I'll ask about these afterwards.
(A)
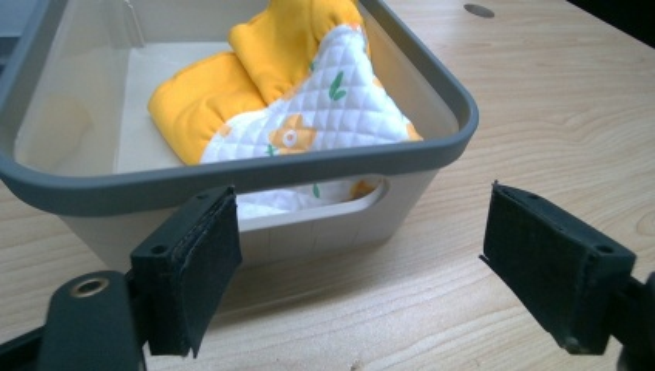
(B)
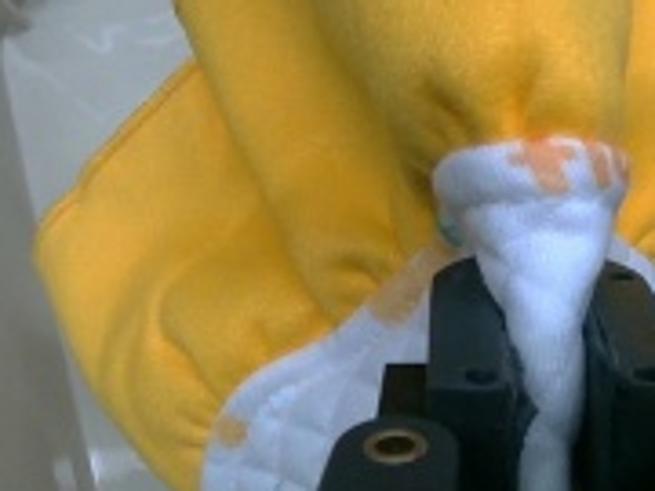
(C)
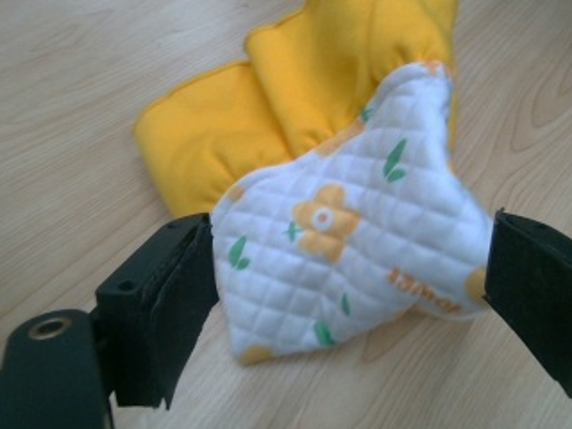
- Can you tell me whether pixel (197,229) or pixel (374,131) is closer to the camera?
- pixel (197,229)
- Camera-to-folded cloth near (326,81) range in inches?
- Maybe 6.9 inches.
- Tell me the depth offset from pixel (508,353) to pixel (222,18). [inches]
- It's 4.4 inches farther away.
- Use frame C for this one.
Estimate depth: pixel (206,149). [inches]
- The depth is 7.1 inches.
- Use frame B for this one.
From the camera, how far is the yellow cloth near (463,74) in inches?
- 3.2 inches, roughly.
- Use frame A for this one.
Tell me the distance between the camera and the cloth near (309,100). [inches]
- 7.3 inches.
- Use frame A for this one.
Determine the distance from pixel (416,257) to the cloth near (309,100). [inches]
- About 4.5 inches apart.
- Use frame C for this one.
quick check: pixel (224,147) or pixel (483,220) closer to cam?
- Pixel (483,220) is the nearer one.
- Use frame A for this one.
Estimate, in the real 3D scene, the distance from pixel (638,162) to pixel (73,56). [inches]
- Roughly 17.6 inches.
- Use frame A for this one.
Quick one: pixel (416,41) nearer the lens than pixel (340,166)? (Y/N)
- N
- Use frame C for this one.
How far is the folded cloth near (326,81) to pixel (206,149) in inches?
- Somewhere around 2.5 inches.
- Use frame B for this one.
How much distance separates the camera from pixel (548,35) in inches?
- 3.2 inches from the camera.
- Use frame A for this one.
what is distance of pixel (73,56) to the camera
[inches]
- Around 7.0 inches.
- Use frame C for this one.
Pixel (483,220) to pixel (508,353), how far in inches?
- It's about 3.4 inches.
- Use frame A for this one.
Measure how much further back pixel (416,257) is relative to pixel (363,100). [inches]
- About 1.7 inches further away.
